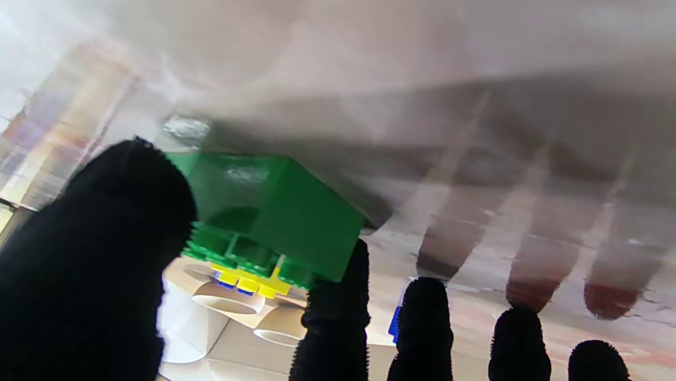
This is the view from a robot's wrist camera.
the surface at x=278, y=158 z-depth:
10.0 cm
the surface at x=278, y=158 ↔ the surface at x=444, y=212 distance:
3.9 cm
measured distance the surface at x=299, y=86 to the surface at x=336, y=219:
4.4 cm
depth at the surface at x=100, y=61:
9.3 cm
